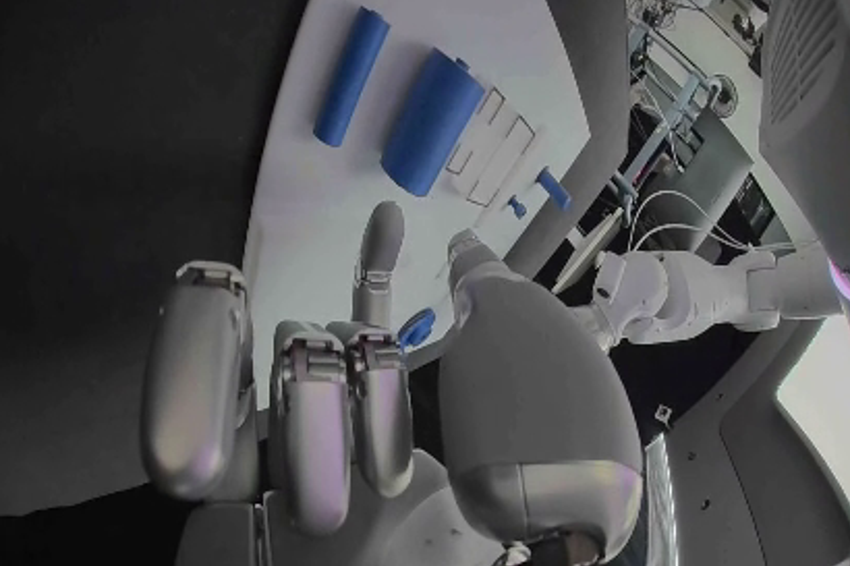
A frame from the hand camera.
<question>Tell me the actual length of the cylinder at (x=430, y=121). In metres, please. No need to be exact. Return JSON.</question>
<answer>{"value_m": 0.06}</answer>
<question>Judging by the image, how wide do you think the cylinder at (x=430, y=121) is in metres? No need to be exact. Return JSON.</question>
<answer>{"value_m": 0.03}</answer>
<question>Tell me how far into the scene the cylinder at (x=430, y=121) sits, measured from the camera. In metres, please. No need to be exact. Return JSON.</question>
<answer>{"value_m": 0.13}</answer>
